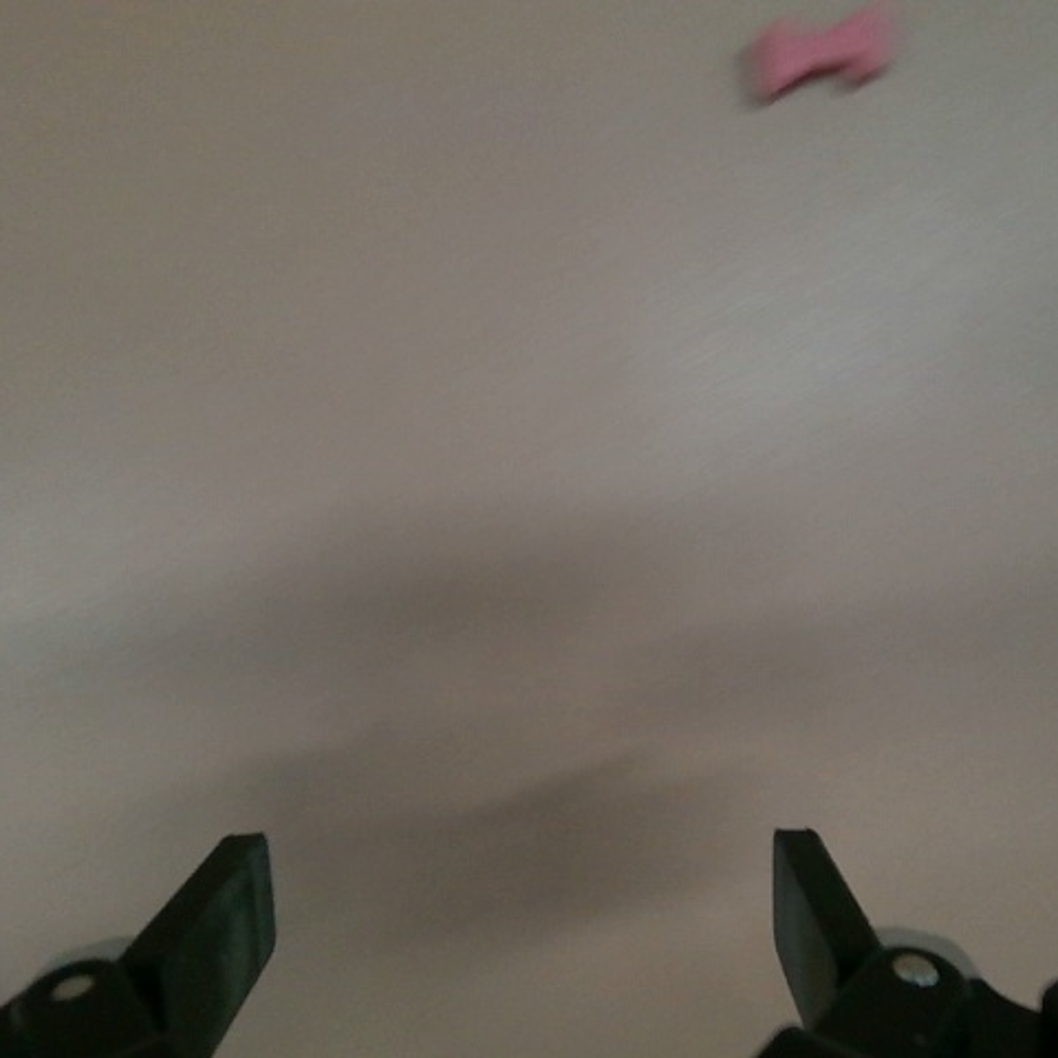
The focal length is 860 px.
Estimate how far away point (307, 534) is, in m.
0.24
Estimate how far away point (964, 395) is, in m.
0.23
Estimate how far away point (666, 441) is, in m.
0.23
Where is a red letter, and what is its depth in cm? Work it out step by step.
Location: (821, 51)
Edges: (738, 69), (894, 40)
Size in pixels = √((894 − 738)² + (69 − 40)²) = 159 px
True size ≈ 4.2 cm
Distance = focal length × true size / size in pixels = 860 × 4.2 / 159 = 22.7 cm
